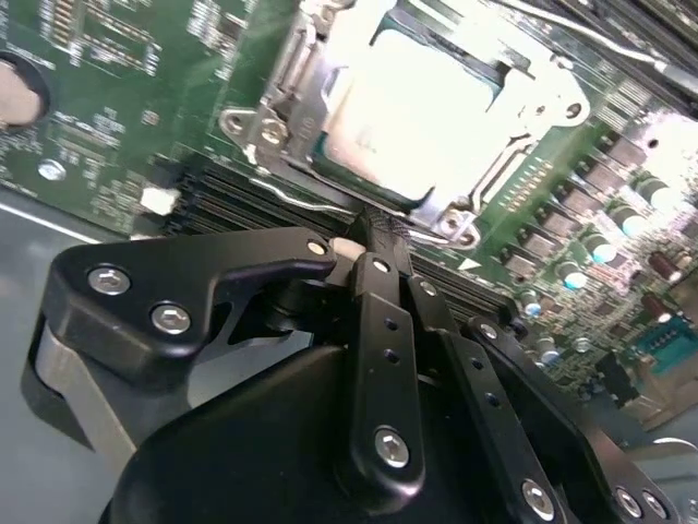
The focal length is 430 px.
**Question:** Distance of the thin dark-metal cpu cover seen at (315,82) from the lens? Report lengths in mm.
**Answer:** About 127 millimeters.

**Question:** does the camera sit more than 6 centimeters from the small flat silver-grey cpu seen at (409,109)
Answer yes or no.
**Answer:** Yes

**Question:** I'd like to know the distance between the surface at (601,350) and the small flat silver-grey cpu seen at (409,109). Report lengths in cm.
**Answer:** That's roughly 15.2 centimeters.

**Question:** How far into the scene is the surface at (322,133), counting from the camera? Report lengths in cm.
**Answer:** Around 13.7 centimeters.

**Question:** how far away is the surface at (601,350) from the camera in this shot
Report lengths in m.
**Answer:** 0.202 meters, roughly.

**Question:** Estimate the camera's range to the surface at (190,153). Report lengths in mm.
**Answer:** 148 millimeters or so.

